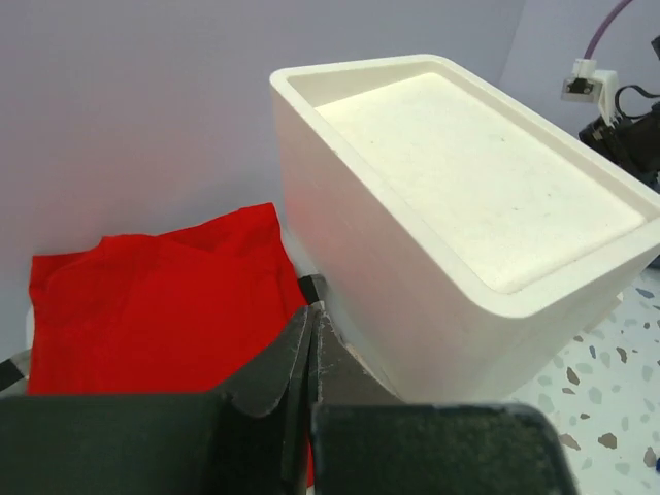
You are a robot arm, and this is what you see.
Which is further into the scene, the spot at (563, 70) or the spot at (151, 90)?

The spot at (563, 70)

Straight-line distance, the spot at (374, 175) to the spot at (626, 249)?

About 15.3 cm

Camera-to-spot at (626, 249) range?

About 23.1 cm

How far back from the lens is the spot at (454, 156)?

About 31.8 cm

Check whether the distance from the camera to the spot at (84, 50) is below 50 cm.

Yes

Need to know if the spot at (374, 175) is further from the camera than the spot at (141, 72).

No

